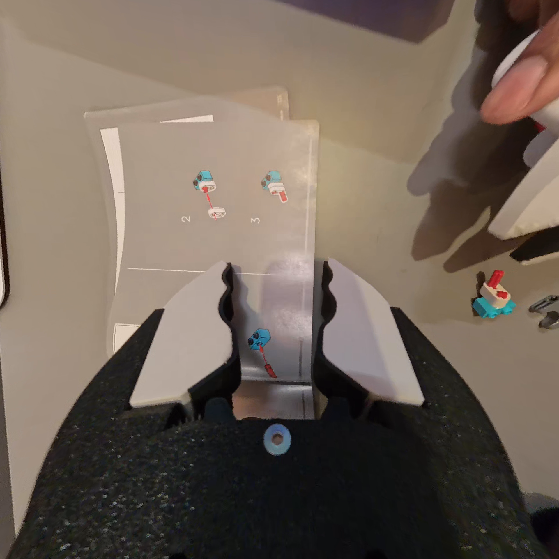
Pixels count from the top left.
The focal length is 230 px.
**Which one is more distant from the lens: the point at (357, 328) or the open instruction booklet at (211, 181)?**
The open instruction booklet at (211, 181).

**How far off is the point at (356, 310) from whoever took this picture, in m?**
Approx. 0.091 m.

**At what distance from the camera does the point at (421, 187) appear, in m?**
Approx. 0.141 m.

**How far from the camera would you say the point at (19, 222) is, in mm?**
Approx. 168 mm.

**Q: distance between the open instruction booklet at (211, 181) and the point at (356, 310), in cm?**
Approx. 11.6 cm.

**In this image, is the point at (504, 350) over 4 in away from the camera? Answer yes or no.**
Yes.

